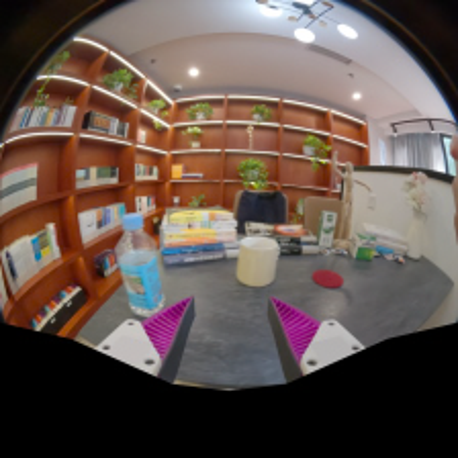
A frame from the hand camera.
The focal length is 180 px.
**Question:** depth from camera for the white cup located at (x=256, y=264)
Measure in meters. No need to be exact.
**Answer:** 0.36

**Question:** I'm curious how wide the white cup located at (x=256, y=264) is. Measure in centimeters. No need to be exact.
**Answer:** 8

